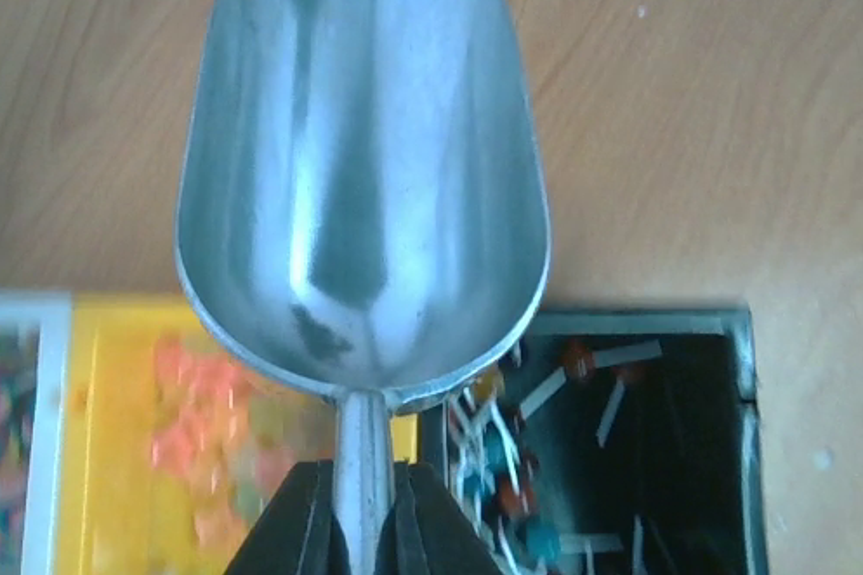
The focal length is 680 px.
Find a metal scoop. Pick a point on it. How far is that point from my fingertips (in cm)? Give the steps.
Where the fingertips would meet: at (364, 503), depth ≈ 9.5 cm
Metal scoop: at (363, 228), depth ≈ 11.7 cm
Ahead = object depth − fingertip depth = 11.7 − 9.5 = 2.2 cm
Right of the fingertips ≈ 0.0 cm
Down from the fingertips ≈ -4.0 cm
Total distance = √(ahead² + right² + down²) = √(2.2² + 0.0² + (-4.0)²) = 4.6 cm
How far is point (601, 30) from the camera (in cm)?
33.9
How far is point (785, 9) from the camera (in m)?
0.34
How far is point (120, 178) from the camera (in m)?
0.32
